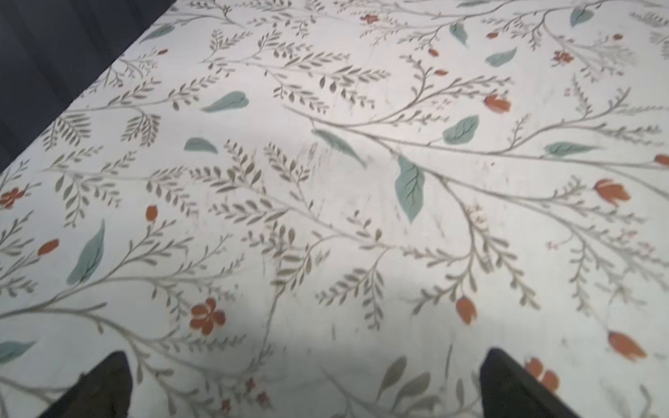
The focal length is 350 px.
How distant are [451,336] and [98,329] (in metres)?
0.145

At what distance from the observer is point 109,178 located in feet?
0.626

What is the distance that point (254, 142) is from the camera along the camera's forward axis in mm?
206

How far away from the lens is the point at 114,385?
8.8 cm

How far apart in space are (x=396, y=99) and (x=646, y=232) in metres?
0.137

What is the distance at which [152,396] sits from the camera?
13.5 centimetres

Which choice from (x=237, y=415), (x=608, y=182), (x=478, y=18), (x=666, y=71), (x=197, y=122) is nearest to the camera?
(x=237, y=415)

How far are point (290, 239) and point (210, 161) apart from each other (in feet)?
0.229

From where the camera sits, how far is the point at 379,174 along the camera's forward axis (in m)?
0.193

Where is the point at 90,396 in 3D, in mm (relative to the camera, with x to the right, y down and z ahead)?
(-54, 38, 78)

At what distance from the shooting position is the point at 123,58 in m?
0.256

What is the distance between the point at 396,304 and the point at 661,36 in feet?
0.926

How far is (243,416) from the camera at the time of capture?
133 mm

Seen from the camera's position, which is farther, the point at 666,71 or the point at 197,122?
the point at 666,71

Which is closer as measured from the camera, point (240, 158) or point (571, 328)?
point (571, 328)

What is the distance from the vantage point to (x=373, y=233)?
174mm

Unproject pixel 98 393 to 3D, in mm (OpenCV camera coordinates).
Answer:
(-54, 39, 80)

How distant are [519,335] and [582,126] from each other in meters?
0.132

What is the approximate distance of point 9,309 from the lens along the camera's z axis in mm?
150

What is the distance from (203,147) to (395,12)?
197 mm

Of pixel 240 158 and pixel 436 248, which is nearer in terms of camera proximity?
pixel 436 248

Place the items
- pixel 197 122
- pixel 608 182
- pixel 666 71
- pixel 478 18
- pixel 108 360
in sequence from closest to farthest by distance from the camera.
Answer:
1. pixel 108 360
2. pixel 608 182
3. pixel 197 122
4. pixel 666 71
5. pixel 478 18

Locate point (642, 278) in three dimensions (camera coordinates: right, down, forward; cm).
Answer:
(12.9, 2.6, 16.4)
